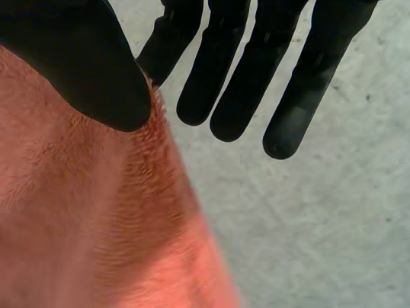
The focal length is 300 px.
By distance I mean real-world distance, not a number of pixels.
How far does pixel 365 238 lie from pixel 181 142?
1.422ft

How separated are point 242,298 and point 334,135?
404 mm

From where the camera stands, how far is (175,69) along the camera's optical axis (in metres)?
0.691

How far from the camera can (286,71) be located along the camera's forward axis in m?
0.644

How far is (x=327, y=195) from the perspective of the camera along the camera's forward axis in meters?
0.634

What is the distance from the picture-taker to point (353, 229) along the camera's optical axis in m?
0.625

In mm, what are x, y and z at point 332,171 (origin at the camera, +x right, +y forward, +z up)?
(262, 631, -35)

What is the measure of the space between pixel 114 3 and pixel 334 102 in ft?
1.851

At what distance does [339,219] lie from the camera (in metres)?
0.630

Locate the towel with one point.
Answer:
[62,198]

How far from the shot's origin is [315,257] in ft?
2.099

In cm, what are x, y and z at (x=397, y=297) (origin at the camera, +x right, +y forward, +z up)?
(37.8, 61.2, -28.2)

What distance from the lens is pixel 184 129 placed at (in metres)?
0.689

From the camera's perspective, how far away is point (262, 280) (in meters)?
0.661

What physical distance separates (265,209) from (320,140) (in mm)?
184
